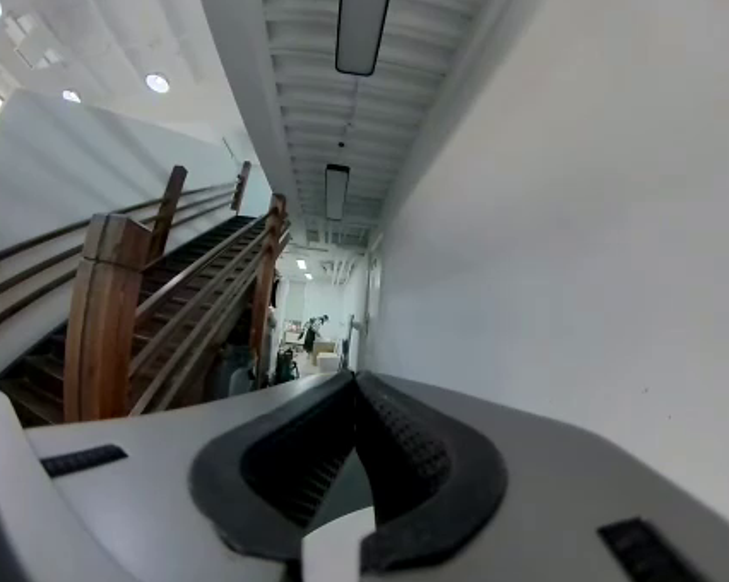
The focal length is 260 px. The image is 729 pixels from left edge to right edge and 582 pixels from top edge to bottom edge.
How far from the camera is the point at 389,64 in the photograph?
4.023 ft

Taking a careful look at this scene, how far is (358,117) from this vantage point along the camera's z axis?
1755mm

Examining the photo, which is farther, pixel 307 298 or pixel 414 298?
pixel 307 298

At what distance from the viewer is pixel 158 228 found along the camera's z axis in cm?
278.1

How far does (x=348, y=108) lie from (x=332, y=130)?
326 millimetres

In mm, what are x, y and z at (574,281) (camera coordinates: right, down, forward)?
(482, -6, 508)

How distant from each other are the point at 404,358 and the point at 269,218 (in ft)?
8.09

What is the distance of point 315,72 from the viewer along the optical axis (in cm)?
133.3

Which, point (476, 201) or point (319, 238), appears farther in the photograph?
point (319, 238)

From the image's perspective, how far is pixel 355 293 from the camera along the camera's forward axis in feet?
12.83

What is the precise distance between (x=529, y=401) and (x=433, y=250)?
98.1 cm

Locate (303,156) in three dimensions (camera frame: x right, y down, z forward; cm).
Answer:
(-62.7, -136.6, 238.0)

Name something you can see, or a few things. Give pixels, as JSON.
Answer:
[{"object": "wooden staircase", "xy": [137, 300]}]

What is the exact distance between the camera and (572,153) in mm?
476

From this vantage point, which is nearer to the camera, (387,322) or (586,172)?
(586,172)

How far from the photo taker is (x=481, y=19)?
30.13 inches

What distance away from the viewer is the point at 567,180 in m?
0.51

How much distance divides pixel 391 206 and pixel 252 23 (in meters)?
2.18
